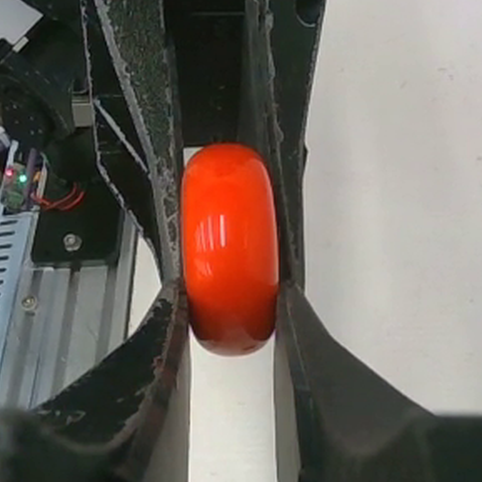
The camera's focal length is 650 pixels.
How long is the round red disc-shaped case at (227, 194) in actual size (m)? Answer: 0.05 metres.
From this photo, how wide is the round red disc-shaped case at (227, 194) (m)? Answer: 0.02 metres.
